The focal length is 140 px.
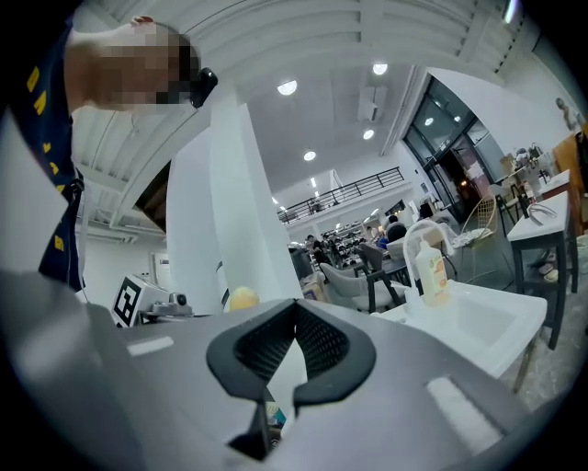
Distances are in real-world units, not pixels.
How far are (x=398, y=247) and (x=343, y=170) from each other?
565.3 cm

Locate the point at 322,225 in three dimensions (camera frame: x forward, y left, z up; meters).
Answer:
(6.205, -1.167, 0.226)

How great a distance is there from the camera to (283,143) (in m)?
4.637

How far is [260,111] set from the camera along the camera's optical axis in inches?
130.64

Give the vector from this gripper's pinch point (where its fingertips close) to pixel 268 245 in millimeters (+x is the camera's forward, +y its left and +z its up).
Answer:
(370, 92, 3)

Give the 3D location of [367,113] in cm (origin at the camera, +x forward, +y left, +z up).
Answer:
(360.7, -242.8, 402.4)

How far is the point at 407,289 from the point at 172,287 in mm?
1469

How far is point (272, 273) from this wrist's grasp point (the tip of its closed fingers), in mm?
348

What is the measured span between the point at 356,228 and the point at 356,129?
407.5 cm

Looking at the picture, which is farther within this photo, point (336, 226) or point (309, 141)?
point (336, 226)

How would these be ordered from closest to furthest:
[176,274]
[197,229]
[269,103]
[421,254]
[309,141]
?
[421,254] < [176,274] < [197,229] < [269,103] < [309,141]

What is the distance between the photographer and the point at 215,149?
0.616 metres

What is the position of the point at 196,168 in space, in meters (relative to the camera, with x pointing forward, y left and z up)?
(1.103, 0.977, 0.600)

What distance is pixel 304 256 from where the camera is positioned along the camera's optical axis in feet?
6.345

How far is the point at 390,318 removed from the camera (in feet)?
1.510

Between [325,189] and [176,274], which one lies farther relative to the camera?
[325,189]

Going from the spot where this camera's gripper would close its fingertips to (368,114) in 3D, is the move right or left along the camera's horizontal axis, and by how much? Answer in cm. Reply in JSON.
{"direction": "right", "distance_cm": 246.8}

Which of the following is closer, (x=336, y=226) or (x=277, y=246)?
(x=277, y=246)

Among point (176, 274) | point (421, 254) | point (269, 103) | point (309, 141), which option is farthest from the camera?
point (309, 141)

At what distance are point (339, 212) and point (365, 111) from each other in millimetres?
4040

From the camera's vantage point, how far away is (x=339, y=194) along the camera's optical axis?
20.402 ft

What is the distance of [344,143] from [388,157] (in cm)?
244.6

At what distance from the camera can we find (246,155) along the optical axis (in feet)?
1.845

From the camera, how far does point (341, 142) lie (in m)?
5.028

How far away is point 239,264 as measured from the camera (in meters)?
0.473

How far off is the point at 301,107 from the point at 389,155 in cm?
487.2

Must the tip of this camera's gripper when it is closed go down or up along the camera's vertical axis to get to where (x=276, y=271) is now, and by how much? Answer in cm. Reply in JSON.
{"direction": "down", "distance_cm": 8.4}
